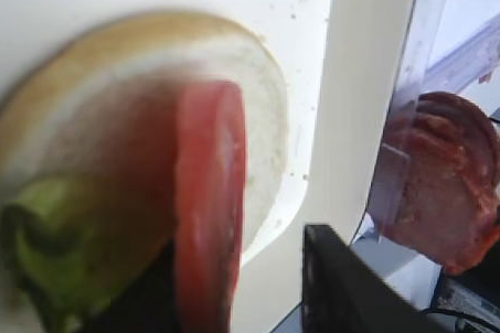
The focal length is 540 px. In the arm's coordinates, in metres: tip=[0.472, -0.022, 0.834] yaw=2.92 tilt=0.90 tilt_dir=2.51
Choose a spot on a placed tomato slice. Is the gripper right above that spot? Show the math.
Placed tomato slice: pixel (210, 219)
Spot straight below the gripper: (132, 178)
Offset right in the picture ≈ -0.014 m (measured in the arm's xy plane; from this camera angle, the point appears right of the landing spot)
Offset up in the picture ≈ 0.028 m (measured in the arm's xy plane; from this camera angle, the point appears below the landing spot)
Picture right, in the arm's axes = (cos(yaw), sin(yaw)) = (cos(2.92), sin(2.92)) = (-0.976, 0.220)
Picture up, in the arm's axes = (-sin(yaw), cos(yaw)) = (-0.220, -0.976)
Move = offset right · picture right + offset up · picture up = -0.014 · (-0.976, 0.220) + 0.028 · (-0.220, -0.976) = (0.008, -0.030) m
Goal = tip + move = (0.472, -0.022) + (0.008, -0.030) = (0.480, -0.052) m
Distance to move = √(0.008² + (-0.030)²) = 0.031 m
Lined up (within 0.02 m)? 0.031 ≥ 0.02, so no
